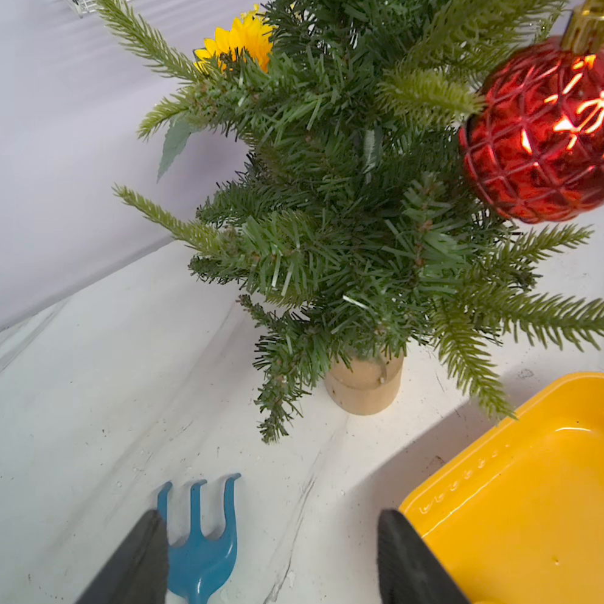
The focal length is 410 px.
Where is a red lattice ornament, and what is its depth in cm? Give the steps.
Position in the image: (561, 140)
Edges: (527, 48), (597, 206)
Apparent size = sqrt((597 - 527)^2 + (206 - 48)^2) = 173 px
Physical size: about 5.1 cm
Distance = focal length * physical size / apparent size = 410 * 5.1 / 173 = 12.1 cm
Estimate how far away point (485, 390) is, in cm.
19.2
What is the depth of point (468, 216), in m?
0.187
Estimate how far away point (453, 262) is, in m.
0.176
